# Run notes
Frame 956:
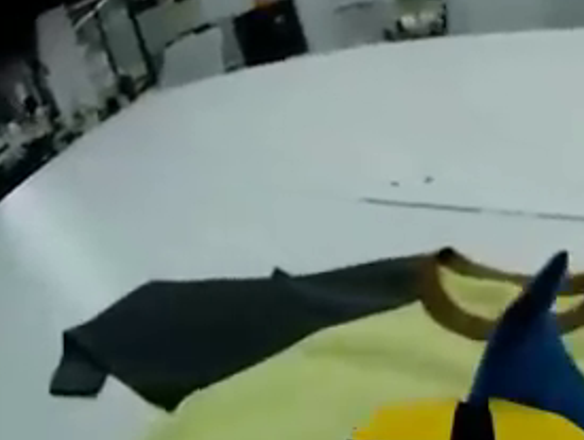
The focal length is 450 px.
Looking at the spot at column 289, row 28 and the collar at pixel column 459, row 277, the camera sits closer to the collar at pixel column 459, row 277.
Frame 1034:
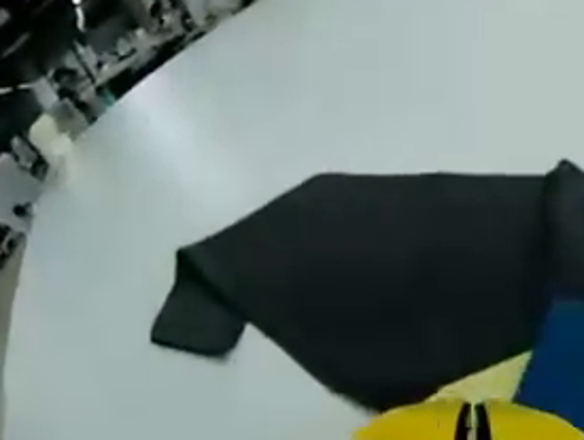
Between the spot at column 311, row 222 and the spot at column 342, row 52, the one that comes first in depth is the spot at column 311, row 222.
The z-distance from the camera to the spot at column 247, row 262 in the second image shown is 11.0 inches.
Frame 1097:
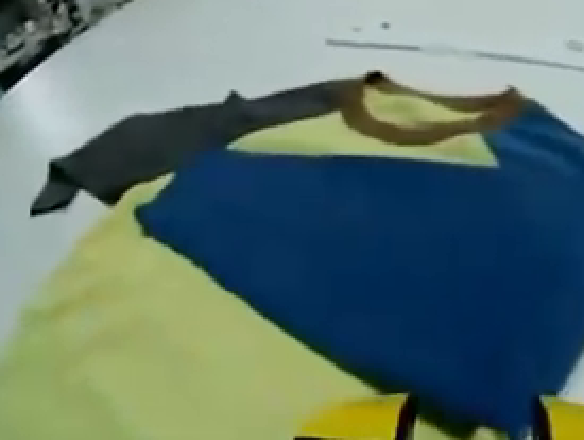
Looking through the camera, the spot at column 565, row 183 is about 7.6 inches away.
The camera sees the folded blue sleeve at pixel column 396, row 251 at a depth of 8.1 inches.
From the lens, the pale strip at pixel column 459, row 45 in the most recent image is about 13.8 inches away.
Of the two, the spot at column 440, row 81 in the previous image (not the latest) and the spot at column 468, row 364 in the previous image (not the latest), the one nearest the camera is the spot at column 468, row 364 in the previous image (not the latest).
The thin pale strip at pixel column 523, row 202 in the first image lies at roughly 13.0 inches from the camera.
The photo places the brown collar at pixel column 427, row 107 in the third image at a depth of 11.0 inches.
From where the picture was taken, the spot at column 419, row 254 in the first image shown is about 12.9 inches away.
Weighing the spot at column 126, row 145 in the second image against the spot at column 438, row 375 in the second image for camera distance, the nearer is the spot at column 438, row 375 in the second image.
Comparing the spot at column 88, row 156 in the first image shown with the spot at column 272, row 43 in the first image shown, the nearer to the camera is the spot at column 88, row 156 in the first image shown.
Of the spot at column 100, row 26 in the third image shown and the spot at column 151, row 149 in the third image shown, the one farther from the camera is the spot at column 100, row 26 in the third image shown.
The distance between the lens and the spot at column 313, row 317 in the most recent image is 7.9 inches.
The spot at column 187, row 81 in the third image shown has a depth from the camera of 20.5 inches.
